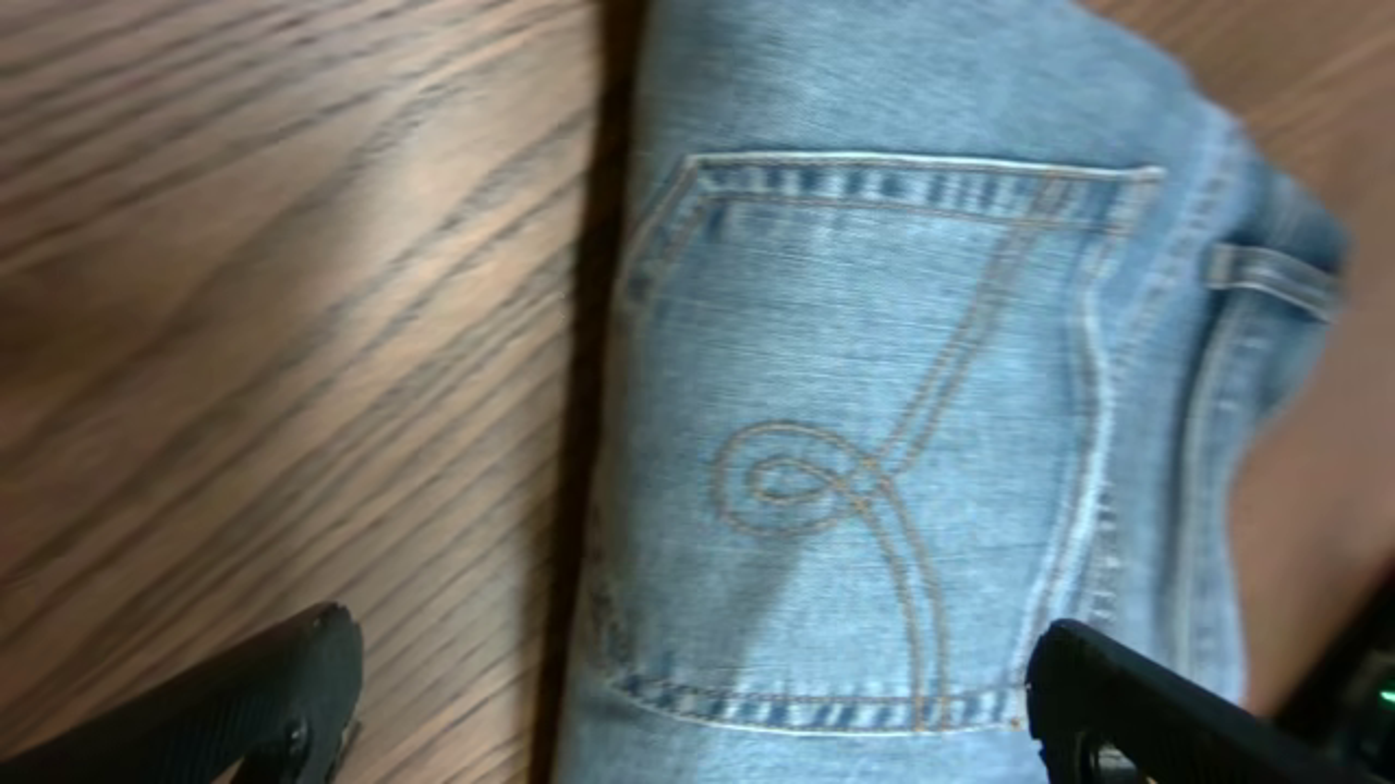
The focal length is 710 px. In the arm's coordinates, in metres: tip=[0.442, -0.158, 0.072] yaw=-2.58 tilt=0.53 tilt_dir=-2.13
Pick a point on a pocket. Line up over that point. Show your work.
Pocket: pixel (855, 425)
Going straight down, the gripper lands at: (532, 466)
Offset right in the picture ≈ 0.051 m
Offset up in the picture ≈ 0.017 m
Picture right, in the arm's axes = (cos(yaw), sin(yaw)) = (cos(-2.58), sin(-2.58)) = (-0.846, -0.533)
Picture up, in the arm's axes = (-sin(yaw), cos(yaw)) = (0.533, -0.846)
Move = offset right × picture right + offset up × picture up = 0.051 × (-0.846, -0.533) + 0.017 × (0.533, -0.846) = (-0.034, -0.042) m
Goal = tip + move = (0.442, -0.158) + (-0.034, -0.042) = (0.408, -0.200) m
Length of the move = √((-0.034)² + (-0.042)²) = 0.054 m
Lined up already (within 0.02 m)? 0.054 ≥ 0.02, so no
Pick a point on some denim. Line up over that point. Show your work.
Denim: pixel (981, 268)
Going straight down, the gripper lands at: (532, 466)
Offset right in the picture ≈ 0.079 m
Offset up in the picture ≈ 0.047 m
Picture right, in the arm's axes = (cos(yaw), sin(yaw)) = (cos(-2.58), sin(-2.58)) = (-0.846, -0.533)
Picture up, in the arm's axes = (-sin(yaw), cos(yaw)) = (0.533, -0.846)
Move = offset right × picture right + offset up × picture up = 0.079 × (-0.846, -0.533) + 0.047 × (0.533, -0.846) = (-0.042, -0.082) m
Goal = tip + move = (0.442, -0.158) + (-0.042, -0.082) = (0.400, -0.240) m
Length of the move = √((-0.042)² + (-0.082)²) = 0.092 m
Lined up already (within 0.02 m)? 0.092 ≥ 0.02, so no
